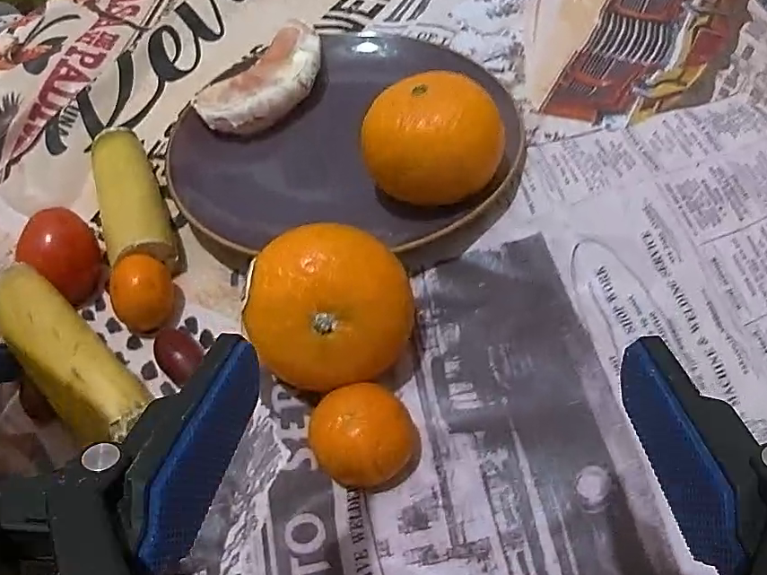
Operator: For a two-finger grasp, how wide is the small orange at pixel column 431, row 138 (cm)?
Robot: 6.4 centimetres
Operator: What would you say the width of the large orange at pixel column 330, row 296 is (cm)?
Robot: 6.1 centimetres
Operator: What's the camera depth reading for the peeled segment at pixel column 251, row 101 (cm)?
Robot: 29.6 centimetres
